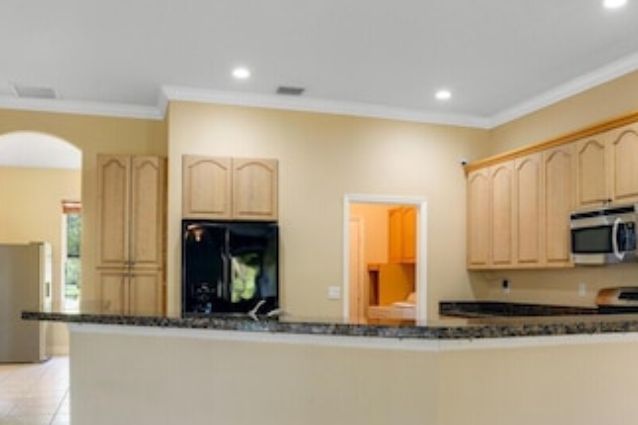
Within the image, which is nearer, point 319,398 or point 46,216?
point 319,398

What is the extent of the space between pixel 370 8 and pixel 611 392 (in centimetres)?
270

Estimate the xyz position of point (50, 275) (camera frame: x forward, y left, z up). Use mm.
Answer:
(9030, 4009, -967)

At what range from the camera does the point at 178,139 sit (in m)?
5.43

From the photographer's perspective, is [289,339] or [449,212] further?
[449,212]

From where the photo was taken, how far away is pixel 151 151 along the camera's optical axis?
612 centimetres

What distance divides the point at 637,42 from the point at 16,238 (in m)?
8.40

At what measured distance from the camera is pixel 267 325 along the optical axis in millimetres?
2239

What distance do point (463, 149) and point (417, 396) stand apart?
15.0 feet

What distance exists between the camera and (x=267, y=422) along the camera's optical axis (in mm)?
2300

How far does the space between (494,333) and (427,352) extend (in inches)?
9.3

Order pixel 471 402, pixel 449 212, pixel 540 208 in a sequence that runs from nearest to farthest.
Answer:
pixel 471 402, pixel 540 208, pixel 449 212

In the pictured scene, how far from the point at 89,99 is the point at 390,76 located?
9.23 feet

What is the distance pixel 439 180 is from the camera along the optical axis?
6137 mm

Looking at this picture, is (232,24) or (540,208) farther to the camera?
(540,208)

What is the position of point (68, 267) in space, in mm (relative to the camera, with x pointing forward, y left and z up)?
(9426, 3902, -886)

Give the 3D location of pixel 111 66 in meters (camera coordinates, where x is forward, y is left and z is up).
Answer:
(4.98, 1.63, 1.12)

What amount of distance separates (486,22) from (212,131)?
2.52 m

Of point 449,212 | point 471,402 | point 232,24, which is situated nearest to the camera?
point 471,402

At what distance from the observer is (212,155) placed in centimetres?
547

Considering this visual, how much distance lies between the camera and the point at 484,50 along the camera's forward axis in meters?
4.62

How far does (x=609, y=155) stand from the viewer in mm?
4584

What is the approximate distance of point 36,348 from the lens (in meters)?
8.37
